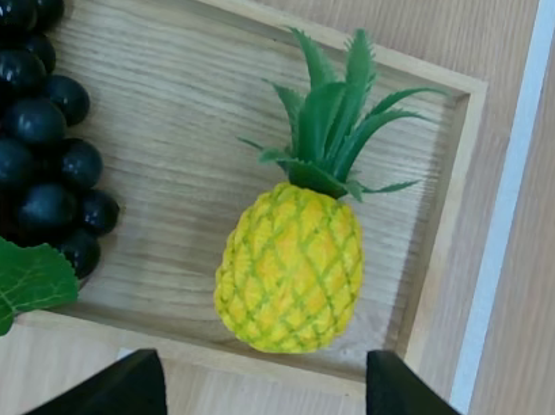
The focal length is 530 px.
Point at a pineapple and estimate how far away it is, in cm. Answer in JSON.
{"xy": [289, 275], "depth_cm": 19.1}
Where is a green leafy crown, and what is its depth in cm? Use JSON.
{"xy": [331, 133], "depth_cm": 20.0}
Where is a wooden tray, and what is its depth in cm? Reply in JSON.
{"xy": [173, 56], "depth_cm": 24.0}
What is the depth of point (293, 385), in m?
0.258
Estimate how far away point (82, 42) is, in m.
0.233
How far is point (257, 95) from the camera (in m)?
0.247
